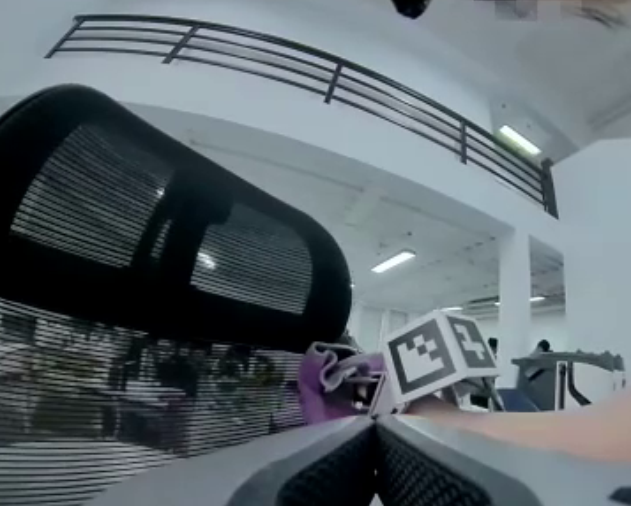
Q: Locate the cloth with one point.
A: (x=326, y=379)
